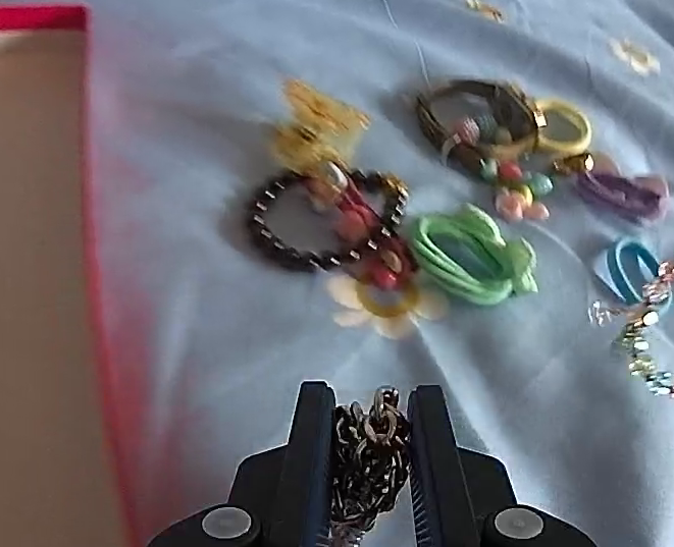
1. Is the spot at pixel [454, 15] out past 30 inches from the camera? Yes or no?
No
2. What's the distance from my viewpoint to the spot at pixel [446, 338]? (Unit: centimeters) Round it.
The spot at pixel [446, 338] sits about 23 centimeters away.
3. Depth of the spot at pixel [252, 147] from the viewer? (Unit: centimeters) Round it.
That's 27 centimeters.
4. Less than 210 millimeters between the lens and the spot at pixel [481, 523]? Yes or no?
Yes
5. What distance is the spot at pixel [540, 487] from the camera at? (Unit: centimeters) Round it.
Approximately 19 centimeters.
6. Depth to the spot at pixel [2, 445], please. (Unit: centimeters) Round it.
It's about 17 centimeters away.
